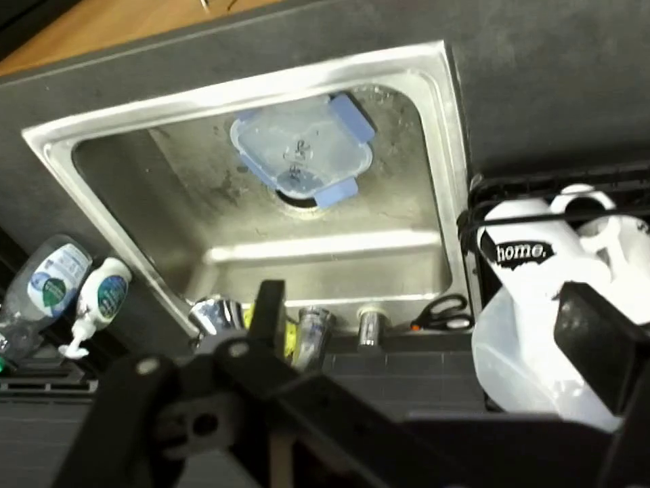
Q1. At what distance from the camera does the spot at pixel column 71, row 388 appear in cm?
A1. 105

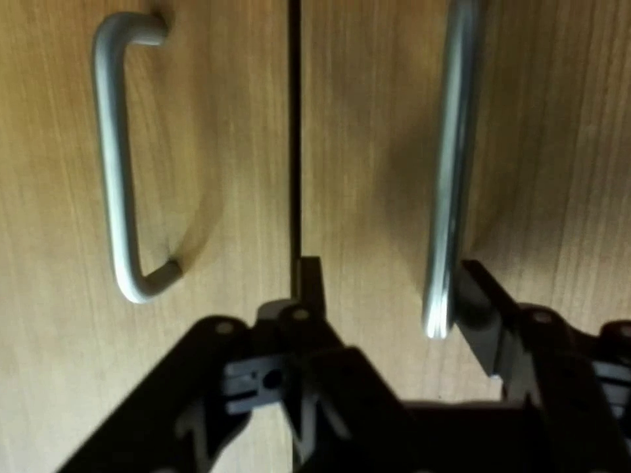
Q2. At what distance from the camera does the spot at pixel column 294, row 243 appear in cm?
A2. 19

